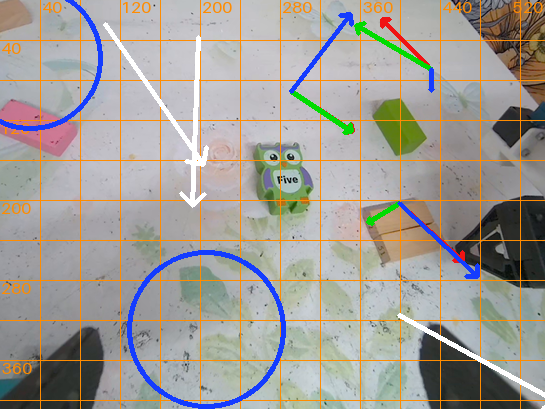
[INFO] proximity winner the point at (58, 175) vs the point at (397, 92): The point at (58, 175)
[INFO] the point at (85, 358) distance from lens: 0.09 metres
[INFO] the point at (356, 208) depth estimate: 0.36 metres
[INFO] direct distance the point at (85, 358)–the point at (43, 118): 0.28 metres
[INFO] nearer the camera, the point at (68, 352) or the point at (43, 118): The point at (68, 352)
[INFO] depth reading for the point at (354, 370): 0.29 metres
